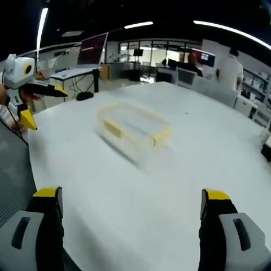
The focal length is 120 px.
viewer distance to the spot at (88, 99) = 570 millimetres.
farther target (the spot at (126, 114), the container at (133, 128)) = The spot at (126, 114).
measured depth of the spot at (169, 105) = 562 millimetres.
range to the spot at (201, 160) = 273 millimetres.
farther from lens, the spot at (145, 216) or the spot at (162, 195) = The spot at (162, 195).
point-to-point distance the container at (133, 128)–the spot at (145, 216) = 259 millimetres.
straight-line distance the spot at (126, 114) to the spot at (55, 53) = 6333 millimetres.
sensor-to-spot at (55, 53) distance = 3736 millimetres.
